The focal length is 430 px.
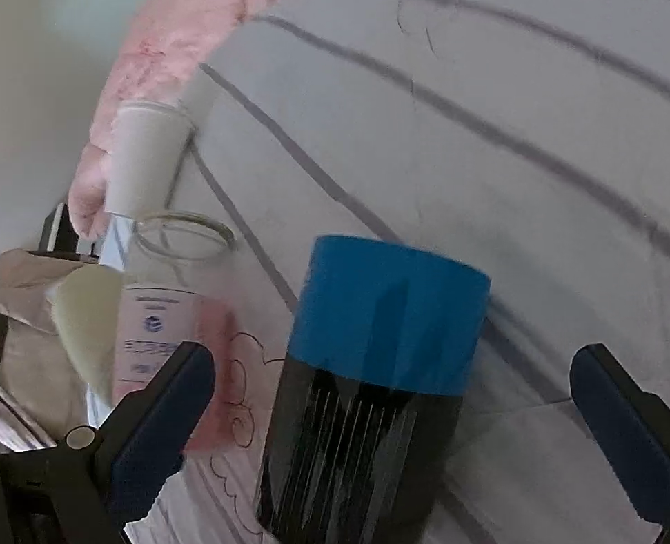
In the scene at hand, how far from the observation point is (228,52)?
0.351m

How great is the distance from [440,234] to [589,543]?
0.139m

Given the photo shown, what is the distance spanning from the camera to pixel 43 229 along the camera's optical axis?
6.719ft

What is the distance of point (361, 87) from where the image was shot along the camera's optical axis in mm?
230

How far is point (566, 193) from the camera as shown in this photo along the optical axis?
14.4cm

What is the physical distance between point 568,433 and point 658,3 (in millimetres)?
199

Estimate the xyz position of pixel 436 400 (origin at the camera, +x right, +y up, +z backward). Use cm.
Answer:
(3.0, -3.9, -12.2)

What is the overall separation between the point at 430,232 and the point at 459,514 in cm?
11.8

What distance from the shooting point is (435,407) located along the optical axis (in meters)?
0.123

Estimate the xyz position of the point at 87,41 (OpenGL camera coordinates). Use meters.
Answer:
(-1.643, 1.385, -2.080)

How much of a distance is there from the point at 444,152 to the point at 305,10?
0.672 feet

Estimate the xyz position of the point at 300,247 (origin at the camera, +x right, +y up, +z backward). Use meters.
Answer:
(-0.018, 0.013, -0.227)

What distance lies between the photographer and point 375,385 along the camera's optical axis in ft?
0.391

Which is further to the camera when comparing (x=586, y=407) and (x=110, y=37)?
(x=110, y=37)

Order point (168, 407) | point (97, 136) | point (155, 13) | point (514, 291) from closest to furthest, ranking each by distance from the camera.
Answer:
1. point (168, 407)
2. point (514, 291)
3. point (97, 136)
4. point (155, 13)

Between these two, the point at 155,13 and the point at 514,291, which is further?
the point at 155,13

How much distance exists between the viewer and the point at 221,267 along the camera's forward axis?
267mm

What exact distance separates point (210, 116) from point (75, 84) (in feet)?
8.330

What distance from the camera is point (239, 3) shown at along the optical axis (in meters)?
0.843

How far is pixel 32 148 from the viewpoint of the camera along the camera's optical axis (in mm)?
1960

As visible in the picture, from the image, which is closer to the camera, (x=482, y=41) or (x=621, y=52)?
(x=621, y=52)

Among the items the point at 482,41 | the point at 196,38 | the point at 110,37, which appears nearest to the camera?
the point at 482,41

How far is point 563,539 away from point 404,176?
171mm
